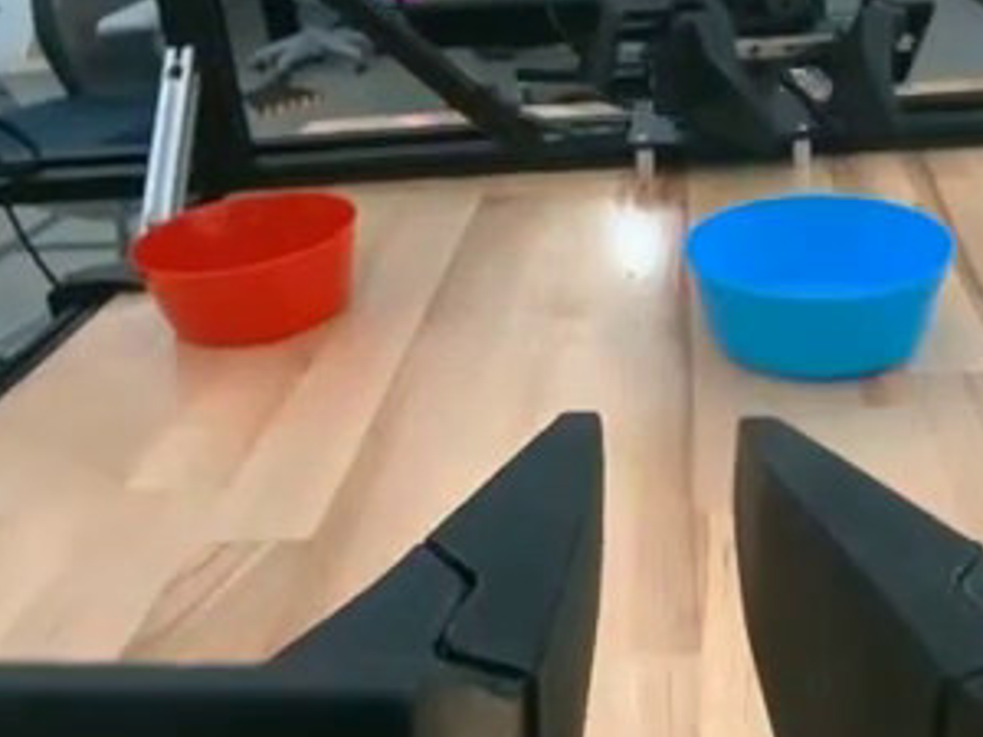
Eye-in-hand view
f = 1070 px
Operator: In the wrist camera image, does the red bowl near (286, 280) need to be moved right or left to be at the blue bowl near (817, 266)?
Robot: right
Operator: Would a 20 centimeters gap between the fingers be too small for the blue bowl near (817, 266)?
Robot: no
